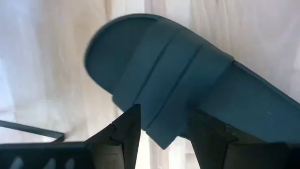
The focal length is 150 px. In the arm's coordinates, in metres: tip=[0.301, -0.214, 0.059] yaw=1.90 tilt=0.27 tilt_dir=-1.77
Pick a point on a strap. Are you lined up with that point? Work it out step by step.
Strap: pixel (173, 94)
Where the gripper would land: (167, 106)
Gap right in the image ≈ 0.005 m
Gap up in the image ≈ 0.010 m
Image right, in the arm's axes = (cos(yaw), sin(yaw)) = (cos(1.90), sin(1.90)) = (-0.323, 0.946)
Image up, in the arm's axes = (-sin(yaw), cos(yaw)) = (-0.946, -0.323)
Move = gap right * image right + gap up * image up = 0.005 * (-0.323, 0.946) + 0.010 * (-0.946, -0.323) = (-0.011, 0.001) m
Goal = tip + move = (0.301, -0.214) + (-0.011, 0.001) = (0.290, -0.213) m
Distance to move = sqrt((-0.011)^2 + 0.001^2) = 0.011 m
Lined up (within 0.02 m)? 0.011 < 0.02, so yes
